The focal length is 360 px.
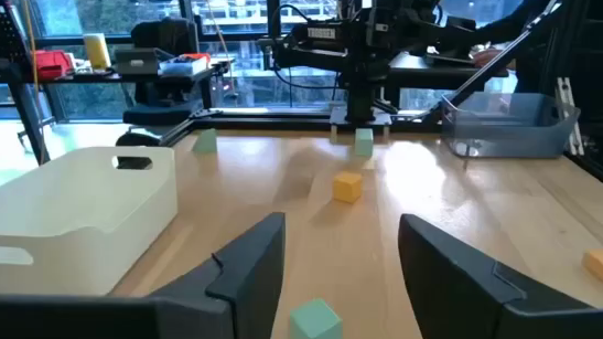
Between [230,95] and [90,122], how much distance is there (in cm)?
180.6

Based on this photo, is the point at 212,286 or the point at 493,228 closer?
the point at 212,286

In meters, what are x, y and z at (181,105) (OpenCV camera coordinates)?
(-0.915, -0.489, 2.744)

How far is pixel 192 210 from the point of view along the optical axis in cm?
48.0

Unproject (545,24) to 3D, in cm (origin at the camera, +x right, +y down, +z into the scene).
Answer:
(44.1, -26.2, 62.8)

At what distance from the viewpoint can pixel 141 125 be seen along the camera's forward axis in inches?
107.98

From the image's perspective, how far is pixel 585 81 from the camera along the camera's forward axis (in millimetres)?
677

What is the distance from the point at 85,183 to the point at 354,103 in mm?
488

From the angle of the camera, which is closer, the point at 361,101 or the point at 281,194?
the point at 281,194

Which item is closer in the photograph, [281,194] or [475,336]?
[475,336]

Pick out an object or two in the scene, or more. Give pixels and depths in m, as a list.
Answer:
- teal cube [315, 328]: 0.260 m

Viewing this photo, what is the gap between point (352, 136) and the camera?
737 millimetres

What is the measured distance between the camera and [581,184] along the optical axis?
50.6cm

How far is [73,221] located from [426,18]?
1.946 feet

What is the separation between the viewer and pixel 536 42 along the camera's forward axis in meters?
0.643

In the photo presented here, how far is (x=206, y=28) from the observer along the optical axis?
289.6cm

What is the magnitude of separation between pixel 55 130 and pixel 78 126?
0.699ft

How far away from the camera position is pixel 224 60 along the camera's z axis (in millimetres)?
2346
